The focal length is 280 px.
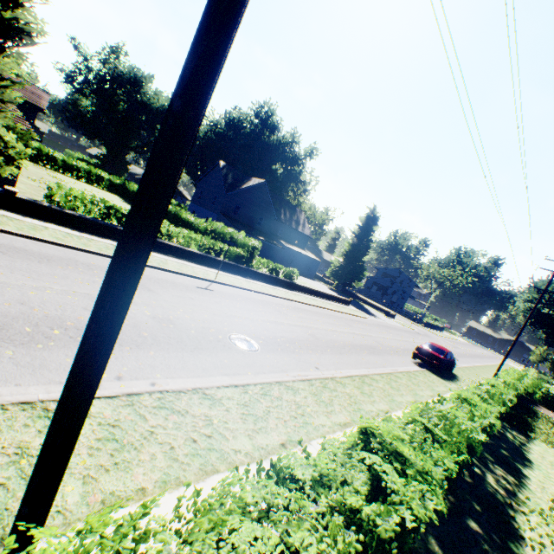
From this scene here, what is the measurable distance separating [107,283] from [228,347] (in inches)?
283

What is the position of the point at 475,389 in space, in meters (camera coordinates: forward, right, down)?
(10.38, 7.45, 4.23)

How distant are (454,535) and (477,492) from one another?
2.52 metres

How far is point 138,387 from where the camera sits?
5.39 metres

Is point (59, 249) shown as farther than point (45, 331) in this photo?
Yes

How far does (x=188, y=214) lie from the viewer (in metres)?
30.4

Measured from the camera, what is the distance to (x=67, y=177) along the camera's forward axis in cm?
3497

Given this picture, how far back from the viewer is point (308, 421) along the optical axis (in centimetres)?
657

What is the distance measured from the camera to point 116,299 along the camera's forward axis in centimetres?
189

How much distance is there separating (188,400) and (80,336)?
9.44 ft

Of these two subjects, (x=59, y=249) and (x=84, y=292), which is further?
(x=59, y=249)

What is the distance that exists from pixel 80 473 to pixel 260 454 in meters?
2.74

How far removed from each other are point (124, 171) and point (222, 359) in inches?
3184

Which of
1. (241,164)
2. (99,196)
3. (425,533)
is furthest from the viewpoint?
(241,164)

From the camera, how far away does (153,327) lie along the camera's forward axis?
7.86 metres

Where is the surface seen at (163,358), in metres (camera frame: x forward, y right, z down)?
(6.64, -2.73, 1.96)

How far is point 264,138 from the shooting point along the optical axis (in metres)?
59.8

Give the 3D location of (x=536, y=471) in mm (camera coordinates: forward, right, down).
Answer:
(9922, 9286, 6961)

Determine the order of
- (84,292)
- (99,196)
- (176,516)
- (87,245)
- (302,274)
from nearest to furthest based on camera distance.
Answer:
(176,516)
(84,292)
(87,245)
(99,196)
(302,274)

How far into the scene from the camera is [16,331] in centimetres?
539

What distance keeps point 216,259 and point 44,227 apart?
9.59 metres

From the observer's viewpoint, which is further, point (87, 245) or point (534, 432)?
point (534, 432)

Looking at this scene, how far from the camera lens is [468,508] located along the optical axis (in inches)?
244
